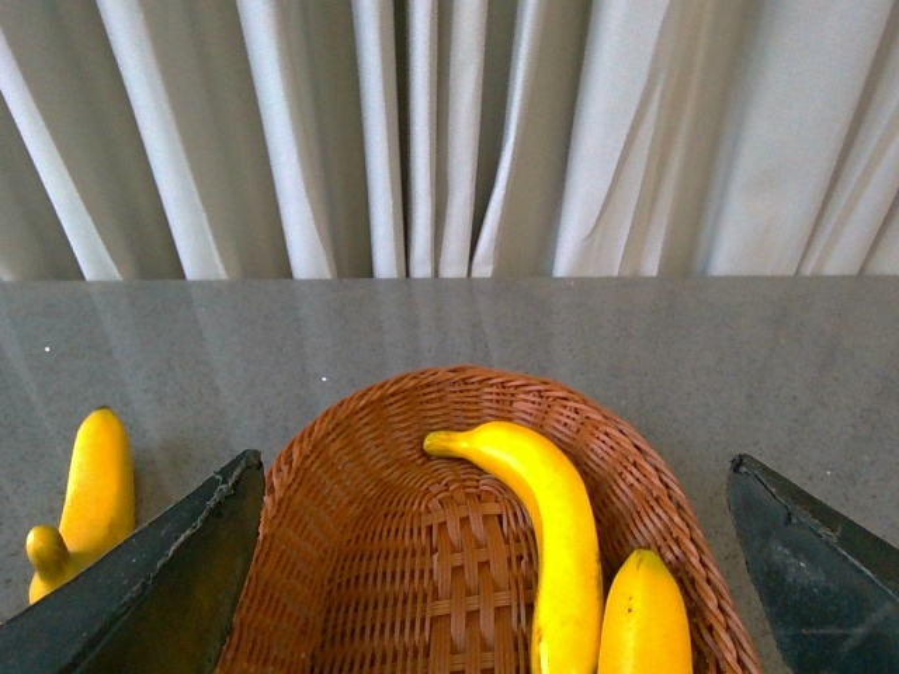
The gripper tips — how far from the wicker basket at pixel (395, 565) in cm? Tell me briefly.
24.8 cm away.
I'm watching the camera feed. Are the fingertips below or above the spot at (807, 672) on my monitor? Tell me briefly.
The fingertips appear above the spot at (807, 672) in the image.
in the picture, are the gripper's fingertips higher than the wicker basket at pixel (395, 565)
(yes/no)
Yes.
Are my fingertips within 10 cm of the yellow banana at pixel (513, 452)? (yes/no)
no
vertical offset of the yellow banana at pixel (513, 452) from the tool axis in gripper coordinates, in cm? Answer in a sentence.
The gripper should go 16.1 cm down.
